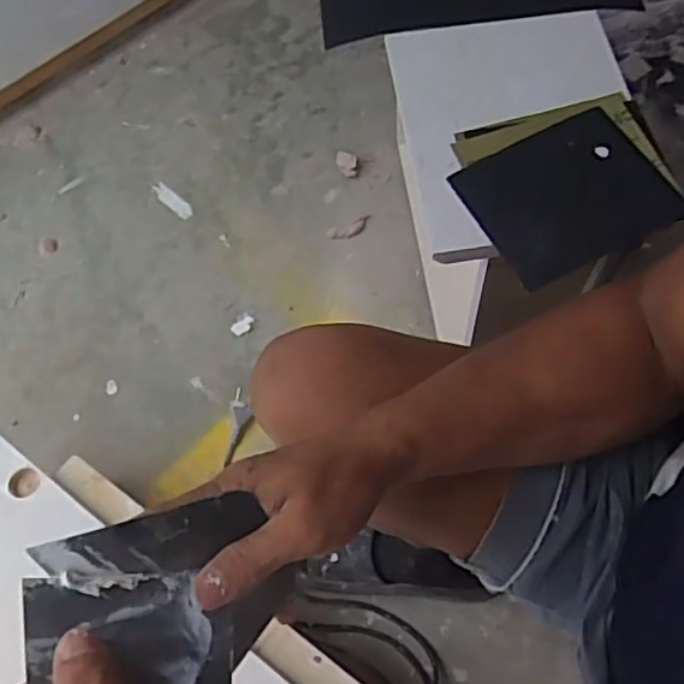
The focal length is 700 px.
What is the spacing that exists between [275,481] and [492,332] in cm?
32.5

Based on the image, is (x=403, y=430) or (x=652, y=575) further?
(x=652, y=575)

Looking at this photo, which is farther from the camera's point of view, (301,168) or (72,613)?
(301,168)

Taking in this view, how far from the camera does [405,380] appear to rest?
0.470 meters

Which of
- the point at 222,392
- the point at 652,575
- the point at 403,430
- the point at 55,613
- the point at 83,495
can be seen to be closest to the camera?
the point at 55,613

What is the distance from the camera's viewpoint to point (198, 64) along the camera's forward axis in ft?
4.064

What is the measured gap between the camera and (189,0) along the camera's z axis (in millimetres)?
1311

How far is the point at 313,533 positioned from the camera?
1.199ft

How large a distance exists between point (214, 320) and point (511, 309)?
1.734 ft

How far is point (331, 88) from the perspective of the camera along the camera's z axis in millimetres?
1197

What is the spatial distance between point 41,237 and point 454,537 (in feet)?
2.933

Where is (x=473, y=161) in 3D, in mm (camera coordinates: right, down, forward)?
(100, -138, 531)

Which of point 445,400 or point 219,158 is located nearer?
point 445,400

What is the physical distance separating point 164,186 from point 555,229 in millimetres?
785

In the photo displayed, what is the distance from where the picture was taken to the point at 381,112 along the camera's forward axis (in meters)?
1.173

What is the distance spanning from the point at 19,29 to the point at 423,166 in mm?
1071

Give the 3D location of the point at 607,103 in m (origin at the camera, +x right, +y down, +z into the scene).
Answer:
(0.210, -0.188, 0.543)

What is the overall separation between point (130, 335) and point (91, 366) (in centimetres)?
6.8

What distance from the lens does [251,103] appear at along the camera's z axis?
3.897ft

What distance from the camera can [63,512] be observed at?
79.4 cm

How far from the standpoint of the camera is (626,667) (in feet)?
1.494

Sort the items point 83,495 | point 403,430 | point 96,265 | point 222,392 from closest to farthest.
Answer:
point 403,430 → point 83,495 → point 222,392 → point 96,265

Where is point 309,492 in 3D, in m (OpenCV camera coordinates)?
(-0.017, 0.078, 0.368)
